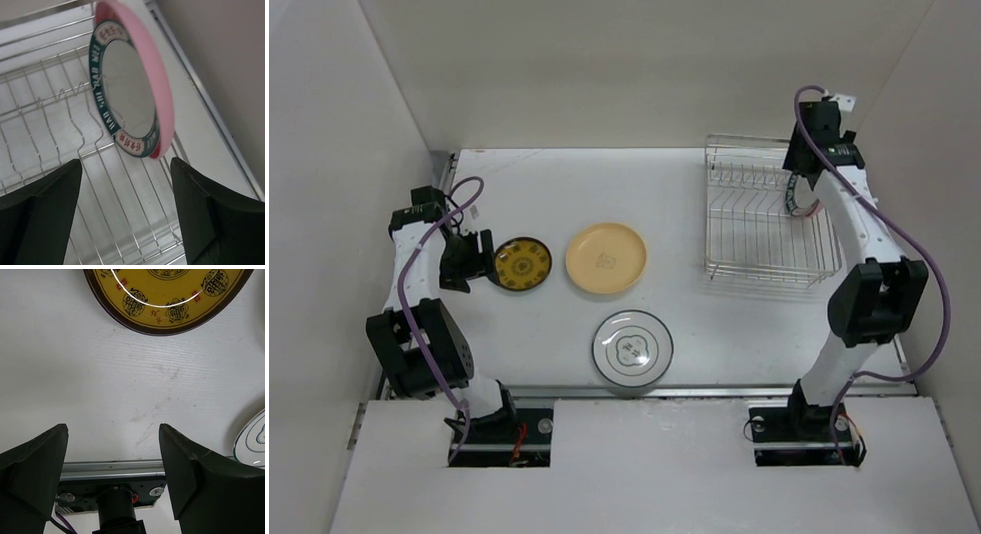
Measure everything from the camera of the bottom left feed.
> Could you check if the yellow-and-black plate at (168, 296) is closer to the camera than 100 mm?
No.
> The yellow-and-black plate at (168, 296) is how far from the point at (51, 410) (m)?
0.18
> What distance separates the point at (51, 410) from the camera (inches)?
10
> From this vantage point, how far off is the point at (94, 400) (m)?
0.27
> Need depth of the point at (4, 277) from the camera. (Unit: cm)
17
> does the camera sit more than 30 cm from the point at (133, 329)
No.
